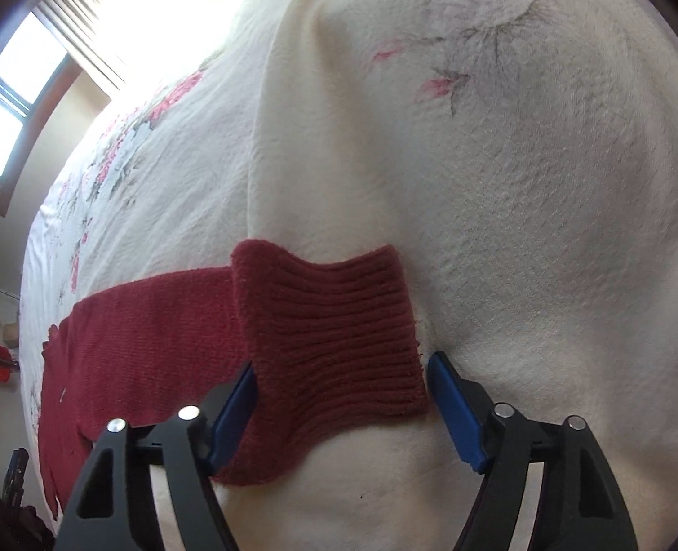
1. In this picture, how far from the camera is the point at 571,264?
8.4cm from the camera.
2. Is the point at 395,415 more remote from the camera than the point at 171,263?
no
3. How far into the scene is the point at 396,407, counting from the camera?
Close to 10.2cm.
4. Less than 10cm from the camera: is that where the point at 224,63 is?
no
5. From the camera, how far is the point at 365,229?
The point at 365,229 sits about 12.7cm away.
